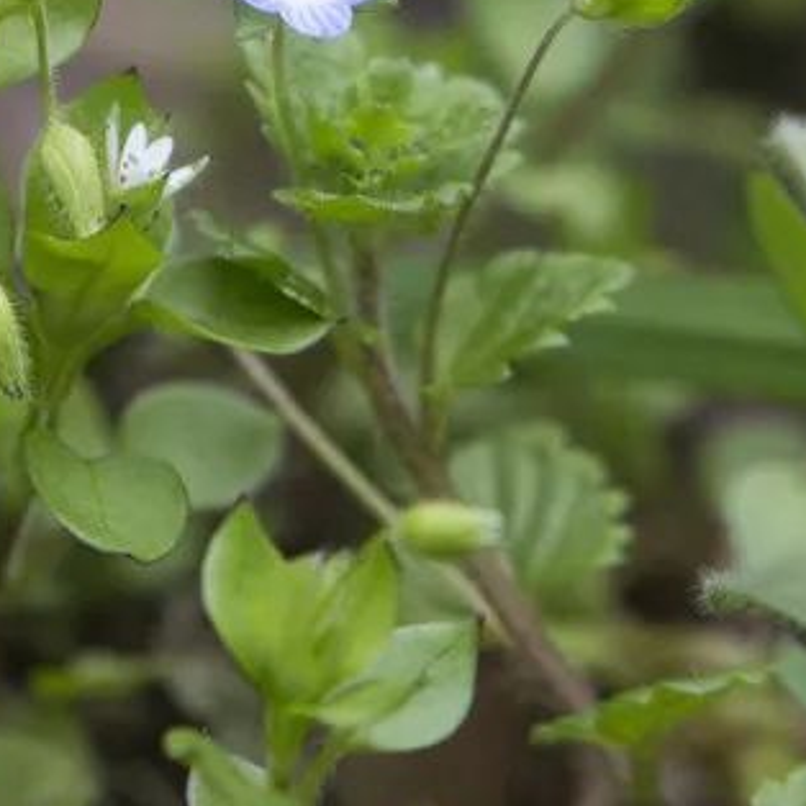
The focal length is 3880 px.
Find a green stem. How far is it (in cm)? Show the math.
Pixel: (468, 211)
Endpoints: (432, 427), (565, 11)
Apparent size = sqrt((565 - 432)**2 + (427 - 11)**2) = 437 px
Actual size ~ 2.3 cm
Distance from the camera = focal length * actual size / apparent size = 3880 * 2.3 / 437 = 20.4 cm
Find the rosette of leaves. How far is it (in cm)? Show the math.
Pixel: (378, 134)
Endpoints: (255, 98), (512, 162)
Apparent size = sqrt((512 - 255)**2 + (162 - 98)**2) = 265 px
Actual size ~ 1.3 cm
Distance from the camera = focal length * actual size / apparent size = 3880 * 1.3 / 265 = 19.0 cm
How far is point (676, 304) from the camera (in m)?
0.25
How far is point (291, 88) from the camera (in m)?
0.20
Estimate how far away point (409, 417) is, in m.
0.20
